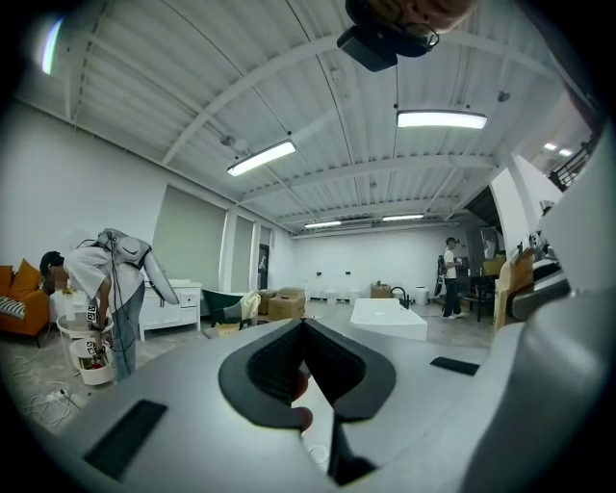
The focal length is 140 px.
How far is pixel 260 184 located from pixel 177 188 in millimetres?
1685

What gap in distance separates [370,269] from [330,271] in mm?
1366

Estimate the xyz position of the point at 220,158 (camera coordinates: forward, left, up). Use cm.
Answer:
(205.0, 143.1, 151.2)

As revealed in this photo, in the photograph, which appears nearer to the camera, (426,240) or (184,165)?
(184,165)

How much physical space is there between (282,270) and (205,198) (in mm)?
3375

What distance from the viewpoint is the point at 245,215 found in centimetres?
382.7

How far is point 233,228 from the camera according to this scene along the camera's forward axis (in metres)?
3.377

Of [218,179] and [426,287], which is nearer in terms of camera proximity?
[218,179]

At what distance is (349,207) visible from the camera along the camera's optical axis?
154.57 inches

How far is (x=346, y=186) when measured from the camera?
116.88 inches

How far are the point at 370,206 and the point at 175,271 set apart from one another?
15.468ft

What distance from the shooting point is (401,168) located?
1935 mm

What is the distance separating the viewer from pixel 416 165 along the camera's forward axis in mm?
1825

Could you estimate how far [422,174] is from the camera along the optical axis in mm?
2238

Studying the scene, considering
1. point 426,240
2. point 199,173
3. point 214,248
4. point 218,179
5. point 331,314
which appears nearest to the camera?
point 199,173

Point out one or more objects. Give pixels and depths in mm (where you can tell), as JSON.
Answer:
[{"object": "person", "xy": [107, 280]}, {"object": "white tub", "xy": [387, 319], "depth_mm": 1390}]

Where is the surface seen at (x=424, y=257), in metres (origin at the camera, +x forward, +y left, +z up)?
(4.018, -3.994, -0.358)

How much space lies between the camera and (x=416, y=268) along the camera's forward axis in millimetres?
4084
